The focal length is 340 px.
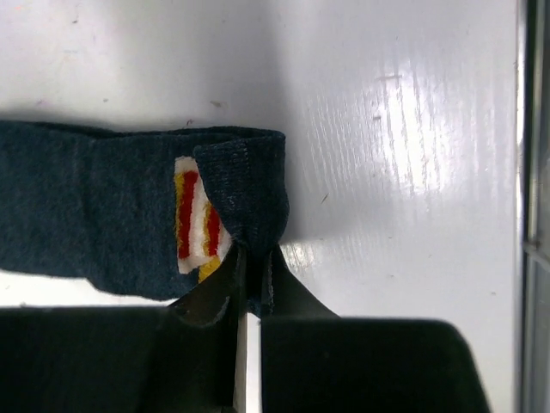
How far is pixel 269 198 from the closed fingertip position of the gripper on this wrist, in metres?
0.029

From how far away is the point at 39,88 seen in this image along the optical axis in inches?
5.37

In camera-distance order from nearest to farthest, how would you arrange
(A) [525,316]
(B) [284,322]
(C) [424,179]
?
(B) [284,322] → (C) [424,179] → (A) [525,316]

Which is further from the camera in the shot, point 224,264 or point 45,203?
point 45,203

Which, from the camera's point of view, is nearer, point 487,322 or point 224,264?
point 224,264

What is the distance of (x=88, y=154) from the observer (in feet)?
0.452

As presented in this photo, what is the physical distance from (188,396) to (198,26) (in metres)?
0.120

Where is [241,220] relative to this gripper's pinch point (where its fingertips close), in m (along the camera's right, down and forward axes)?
(-0.006, -0.013, -0.020)

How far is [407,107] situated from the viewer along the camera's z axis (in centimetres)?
12.6

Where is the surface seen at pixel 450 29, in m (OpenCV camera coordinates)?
(0.061, -0.062, 0.115)

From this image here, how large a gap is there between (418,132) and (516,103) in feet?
0.116

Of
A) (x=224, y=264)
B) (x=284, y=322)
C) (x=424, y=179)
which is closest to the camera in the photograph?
(x=284, y=322)

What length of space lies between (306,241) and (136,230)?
76 mm

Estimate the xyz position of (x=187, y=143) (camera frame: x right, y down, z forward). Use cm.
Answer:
(-3.3, -2.5, 13.0)

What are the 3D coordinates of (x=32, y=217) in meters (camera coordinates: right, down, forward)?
(-0.111, 0.004, 0.153)

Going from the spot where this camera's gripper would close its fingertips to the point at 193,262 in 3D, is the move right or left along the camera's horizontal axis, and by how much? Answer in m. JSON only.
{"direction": "left", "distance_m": 0.030}

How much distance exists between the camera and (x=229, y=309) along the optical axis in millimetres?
78

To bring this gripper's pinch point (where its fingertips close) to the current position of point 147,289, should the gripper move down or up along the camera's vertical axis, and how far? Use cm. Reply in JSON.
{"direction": "down", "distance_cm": 2.0}

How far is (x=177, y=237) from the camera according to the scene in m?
0.145

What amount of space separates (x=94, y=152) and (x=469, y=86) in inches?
5.82

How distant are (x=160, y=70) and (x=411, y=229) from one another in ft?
0.402

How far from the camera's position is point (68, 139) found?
13.8cm

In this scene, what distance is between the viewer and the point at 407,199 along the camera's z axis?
0.141 meters

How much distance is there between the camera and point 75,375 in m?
0.030

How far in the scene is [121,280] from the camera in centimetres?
15.8

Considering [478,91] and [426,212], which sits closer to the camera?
[478,91]
